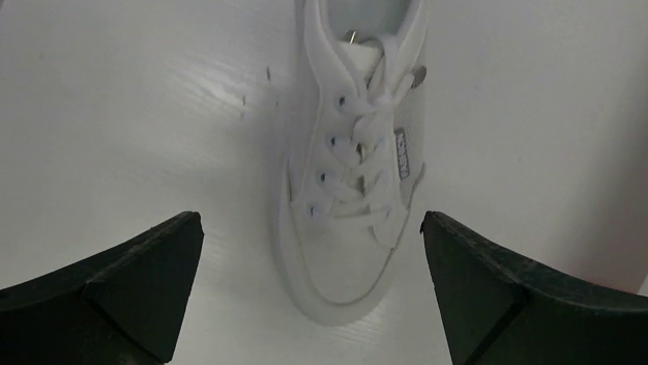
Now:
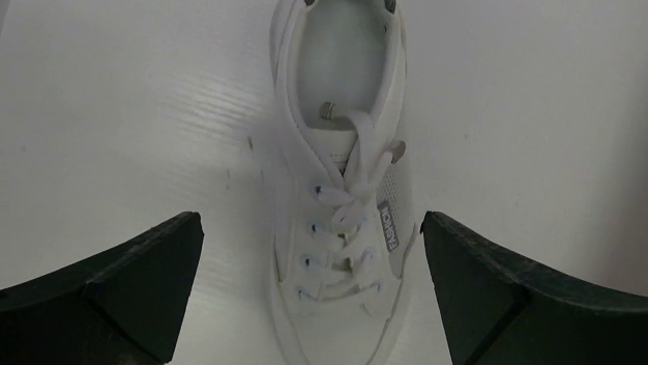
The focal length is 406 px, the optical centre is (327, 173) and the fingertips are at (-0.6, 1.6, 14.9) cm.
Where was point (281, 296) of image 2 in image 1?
[291, 216]
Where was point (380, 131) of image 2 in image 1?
[404, 52]
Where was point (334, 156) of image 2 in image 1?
[360, 70]
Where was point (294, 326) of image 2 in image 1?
[302, 246]
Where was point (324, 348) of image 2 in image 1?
[329, 270]
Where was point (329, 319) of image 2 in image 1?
[338, 240]
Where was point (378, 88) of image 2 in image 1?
[404, 13]
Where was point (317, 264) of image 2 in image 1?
[332, 179]
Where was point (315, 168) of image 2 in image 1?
[341, 78]
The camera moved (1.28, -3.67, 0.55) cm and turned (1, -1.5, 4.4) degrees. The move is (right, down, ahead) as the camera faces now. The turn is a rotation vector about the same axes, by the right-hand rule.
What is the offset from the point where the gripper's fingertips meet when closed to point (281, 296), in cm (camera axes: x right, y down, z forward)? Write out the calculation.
Match in image 1: (291, 216)
Lens distortion: small
With the camera's turn undone = (291, 216) rotated by (-1, 1.5, -4.4) degrees = (305, 225)
Shift in y = 225 - 296 = -71 px
Pixels from centre = 225 - 173 = 52 px
Depth = (focal length · move down - pixels from centre · move ahead) / shift = (406 · (-3.67) - 52 · 0.55) / (-71) = (-1490.02 - 28.6) / (-71) = -1518.62 / (-71) = 21.4 cm
Right of the camera = (x - centre x) · depth / focal length = (281 - 327) · 21.4 / 406 = -2.4 cm
Down from the camera = (y - centre y) · depth / focal length = (296 - 173) · 21.4 / 406 = 6.5 cm
Offset = (right, down, depth) - fingertips = (-2.4, 6.5, 21.4) - (-0.6, 1.6, 14.9) = (-1.8, 4.9, 6.5) cm
Would closing now pinch that exact spot? no
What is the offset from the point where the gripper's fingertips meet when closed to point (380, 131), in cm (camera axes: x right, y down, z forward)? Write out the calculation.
Match in image 1: (404, 52)
Lens distortion: small
With the camera's turn undone = (404, 52) rotated by (-1, 1.5, -4.4) degrees = (405, 53)
Shift in y = 53 - 131 = -78 px
Pixels from centre = 53 - 173 = -120 px
Depth = (focal length · move down - pixels from centre · move ahead) / shift = (406 · (-3.67) - (-120) · 0.55) / (-78) = (-1490.02 - (-66)) / (-78) = -1424.02 / (-78) = 18.3 cm
Right of the camera = (x - centre x) · depth / focal length = (380 - 327) · 18.3 / 406 = 2.4 cm
Down from the camera = (y - centre y) · depth / focal length = (131 - 173) · 18.3 / 406 = -1.9 cm
Offset = (right, down, depth) - fingertips = (2.4, -1.9, 18.3) - (-0.6, 1.6, 14.9) = (3.0, -3.5, 3.4) cm
Would closing now pinch that exact spot? no
